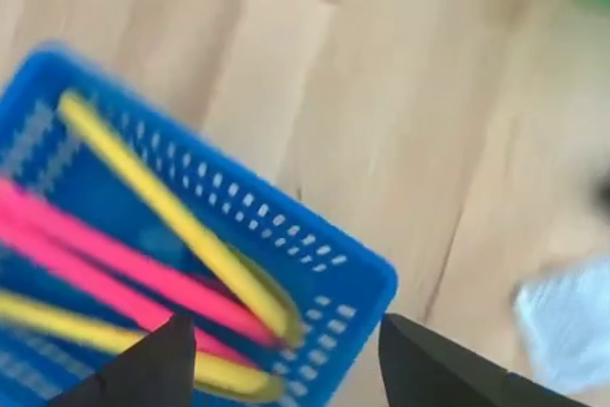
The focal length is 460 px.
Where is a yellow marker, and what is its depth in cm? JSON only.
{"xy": [76, 111], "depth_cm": 17.0}
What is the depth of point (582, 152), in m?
0.227
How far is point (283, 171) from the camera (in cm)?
21.6
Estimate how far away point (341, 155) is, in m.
0.218
